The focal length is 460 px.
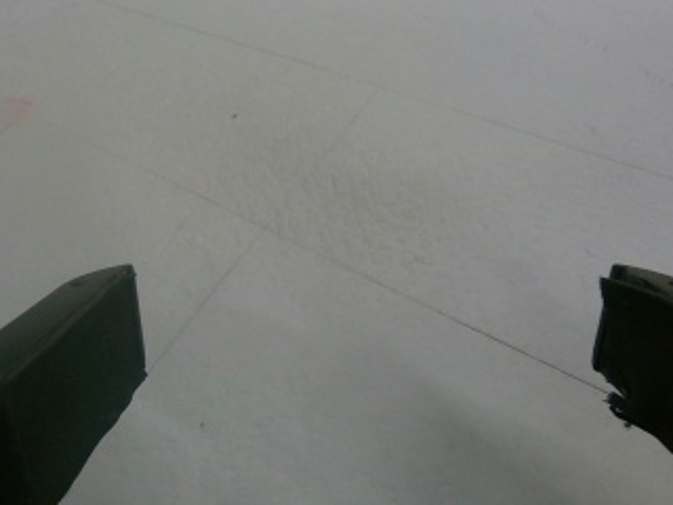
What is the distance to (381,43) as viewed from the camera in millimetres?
235

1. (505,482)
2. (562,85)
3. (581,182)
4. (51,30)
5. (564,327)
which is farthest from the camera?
(51,30)

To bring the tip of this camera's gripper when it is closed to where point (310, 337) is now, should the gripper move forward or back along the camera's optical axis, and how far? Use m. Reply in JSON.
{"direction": "forward", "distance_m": 0.039}

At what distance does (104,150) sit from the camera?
0.672ft

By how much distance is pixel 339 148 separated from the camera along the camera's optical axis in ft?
0.65

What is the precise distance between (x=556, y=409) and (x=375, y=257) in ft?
0.24

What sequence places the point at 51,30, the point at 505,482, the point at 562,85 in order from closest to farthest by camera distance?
the point at 505,482 → the point at 562,85 → the point at 51,30

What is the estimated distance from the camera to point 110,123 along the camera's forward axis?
0.21m

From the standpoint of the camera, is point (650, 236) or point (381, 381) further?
point (650, 236)

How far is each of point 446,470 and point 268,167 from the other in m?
0.13

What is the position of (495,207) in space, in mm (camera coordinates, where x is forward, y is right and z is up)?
(175, 60, 17)

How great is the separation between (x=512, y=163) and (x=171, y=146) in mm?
147

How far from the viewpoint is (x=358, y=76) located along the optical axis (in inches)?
8.74

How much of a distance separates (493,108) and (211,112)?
0.425 ft

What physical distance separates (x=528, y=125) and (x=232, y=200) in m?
0.13

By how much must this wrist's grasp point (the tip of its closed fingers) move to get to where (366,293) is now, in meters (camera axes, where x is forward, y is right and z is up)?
(0.046, 0.004, -0.008)

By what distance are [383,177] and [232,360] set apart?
9.3cm

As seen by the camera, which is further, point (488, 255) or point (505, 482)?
point (488, 255)

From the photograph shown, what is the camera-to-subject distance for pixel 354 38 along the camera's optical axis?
0.784ft

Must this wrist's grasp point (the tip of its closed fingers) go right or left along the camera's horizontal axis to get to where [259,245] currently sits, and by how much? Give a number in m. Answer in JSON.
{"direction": "left", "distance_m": 0.035}

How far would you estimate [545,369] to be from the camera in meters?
0.14

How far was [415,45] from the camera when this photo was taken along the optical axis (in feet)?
0.76

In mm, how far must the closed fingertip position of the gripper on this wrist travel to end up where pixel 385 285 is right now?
49

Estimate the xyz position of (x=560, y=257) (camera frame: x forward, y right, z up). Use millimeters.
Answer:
(163, 79, -2)

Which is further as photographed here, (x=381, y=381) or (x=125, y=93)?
(x=125, y=93)

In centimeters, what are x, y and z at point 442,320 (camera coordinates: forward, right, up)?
(15.2, 3.5, -2.3)

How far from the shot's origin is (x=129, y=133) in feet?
0.69
